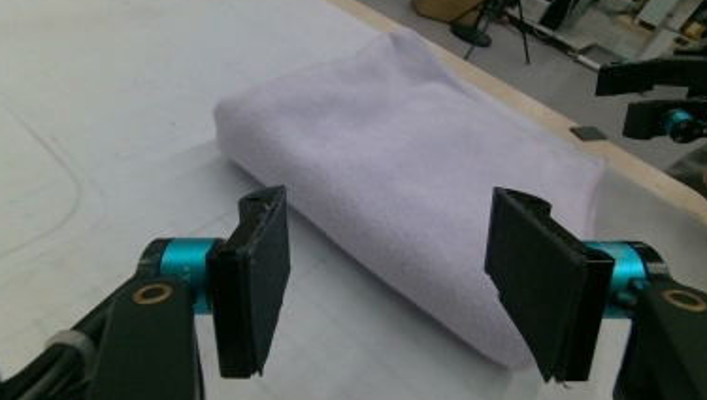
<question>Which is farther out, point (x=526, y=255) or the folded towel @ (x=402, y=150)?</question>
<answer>the folded towel @ (x=402, y=150)</answer>
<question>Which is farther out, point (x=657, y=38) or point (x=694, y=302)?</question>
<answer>point (x=657, y=38)</answer>
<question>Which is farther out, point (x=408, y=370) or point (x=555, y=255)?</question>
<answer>point (x=408, y=370)</answer>
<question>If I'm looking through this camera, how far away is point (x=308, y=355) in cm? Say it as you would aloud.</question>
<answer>sixteen centimetres</answer>
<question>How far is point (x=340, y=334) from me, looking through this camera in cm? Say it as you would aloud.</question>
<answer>seventeen centimetres</answer>
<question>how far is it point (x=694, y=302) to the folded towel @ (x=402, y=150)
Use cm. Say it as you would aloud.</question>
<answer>seventeen centimetres</answer>
